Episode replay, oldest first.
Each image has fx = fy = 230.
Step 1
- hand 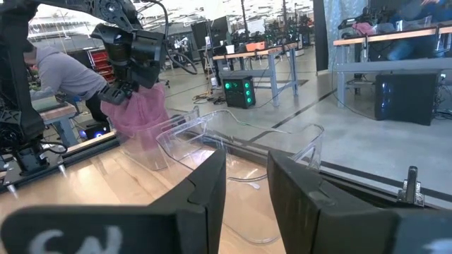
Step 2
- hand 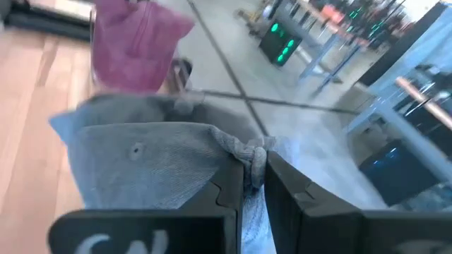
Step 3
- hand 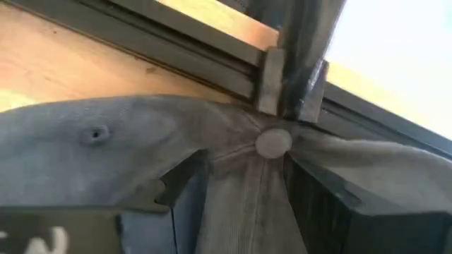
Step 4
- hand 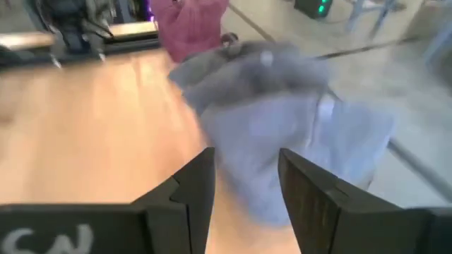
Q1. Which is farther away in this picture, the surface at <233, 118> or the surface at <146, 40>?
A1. The surface at <146, 40>.

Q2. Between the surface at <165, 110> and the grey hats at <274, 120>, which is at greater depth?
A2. The surface at <165, 110>.

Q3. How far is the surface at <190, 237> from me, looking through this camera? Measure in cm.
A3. 6.5cm.

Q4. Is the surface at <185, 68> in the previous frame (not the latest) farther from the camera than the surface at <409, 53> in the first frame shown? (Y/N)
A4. N.

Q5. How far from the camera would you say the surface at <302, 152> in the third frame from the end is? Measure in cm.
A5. 214.6cm.

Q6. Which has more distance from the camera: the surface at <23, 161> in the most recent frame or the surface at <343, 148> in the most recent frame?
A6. The surface at <23, 161> in the most recent frame.

